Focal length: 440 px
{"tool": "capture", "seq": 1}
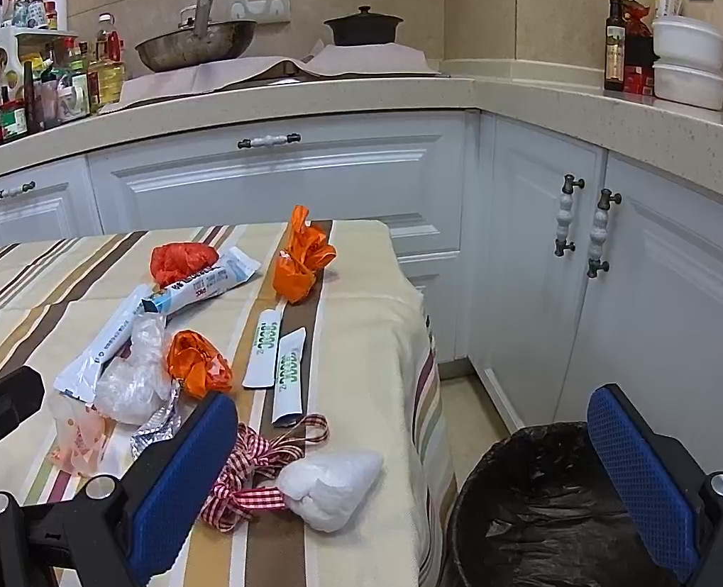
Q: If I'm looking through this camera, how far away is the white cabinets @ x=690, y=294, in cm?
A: 35 cm
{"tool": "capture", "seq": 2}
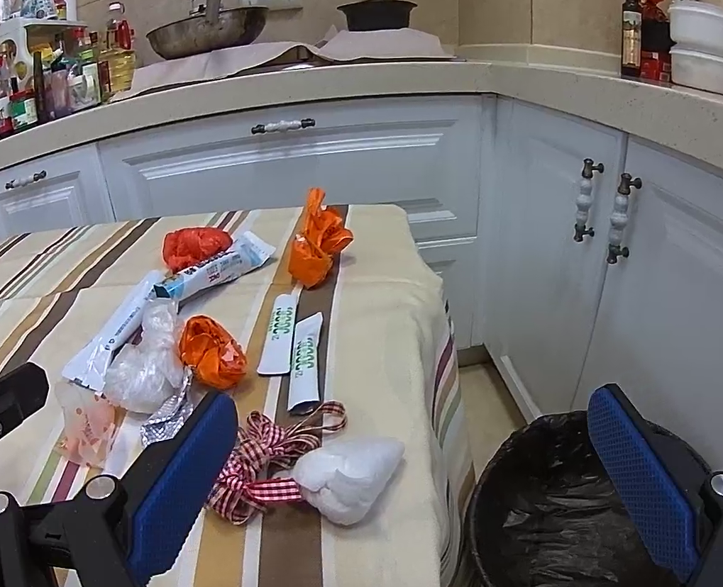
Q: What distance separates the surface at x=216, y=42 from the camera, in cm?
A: 82 cm
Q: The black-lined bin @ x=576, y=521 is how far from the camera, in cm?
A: 40 cm
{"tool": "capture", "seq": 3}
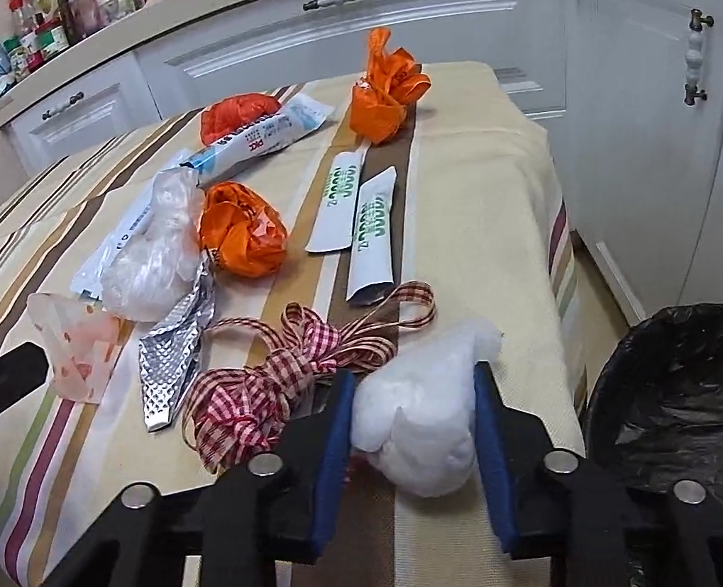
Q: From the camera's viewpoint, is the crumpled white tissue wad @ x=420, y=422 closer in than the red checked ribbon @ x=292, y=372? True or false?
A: true
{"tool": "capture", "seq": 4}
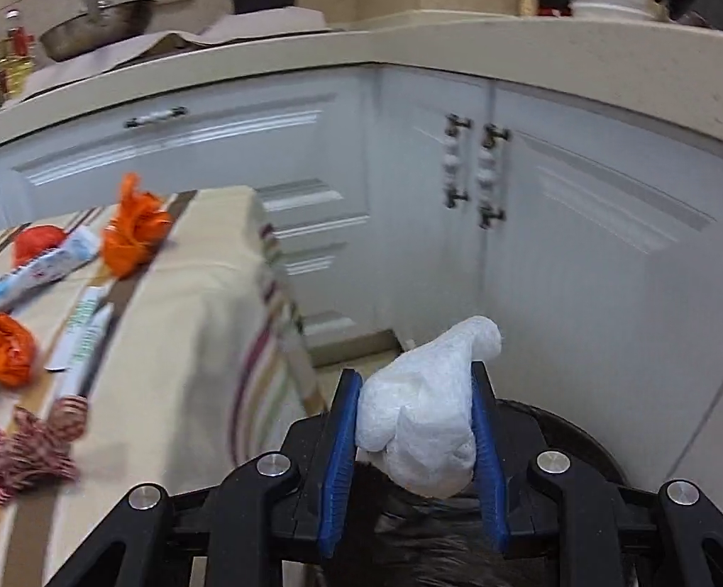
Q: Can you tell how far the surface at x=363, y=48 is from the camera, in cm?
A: 70 cm
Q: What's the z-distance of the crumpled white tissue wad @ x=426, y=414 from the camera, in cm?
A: 10 cm
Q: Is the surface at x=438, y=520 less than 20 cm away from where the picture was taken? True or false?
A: false
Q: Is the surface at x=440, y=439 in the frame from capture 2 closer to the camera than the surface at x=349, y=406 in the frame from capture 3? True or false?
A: false
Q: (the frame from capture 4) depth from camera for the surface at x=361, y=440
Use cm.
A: 11 cm
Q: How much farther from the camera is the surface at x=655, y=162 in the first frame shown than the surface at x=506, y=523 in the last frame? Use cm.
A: 28 cm
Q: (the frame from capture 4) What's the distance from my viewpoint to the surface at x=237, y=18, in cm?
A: 78 cm
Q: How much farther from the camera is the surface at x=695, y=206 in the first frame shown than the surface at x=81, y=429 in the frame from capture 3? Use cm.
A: 17 cm
